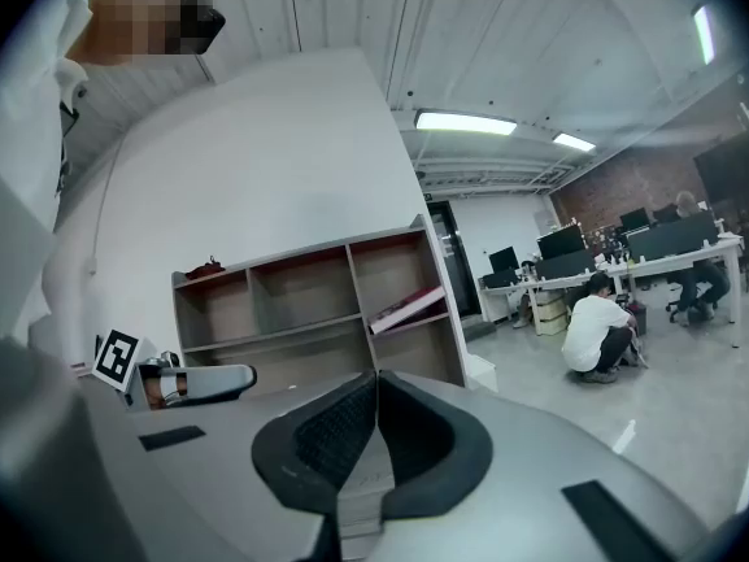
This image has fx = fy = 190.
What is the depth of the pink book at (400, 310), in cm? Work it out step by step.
Physical span ≈ 23.4 cm
Edges: (371, 327), (442, 287)
Apparent span = √((442 - 371)² + (327 - 287)²) = 81 px
Depth = focal length × physical span / apparent span = 190 × 23.4 / 81 = 54.9 cm
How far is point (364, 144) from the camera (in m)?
0.775
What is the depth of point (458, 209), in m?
3.630
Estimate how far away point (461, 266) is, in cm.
356.5
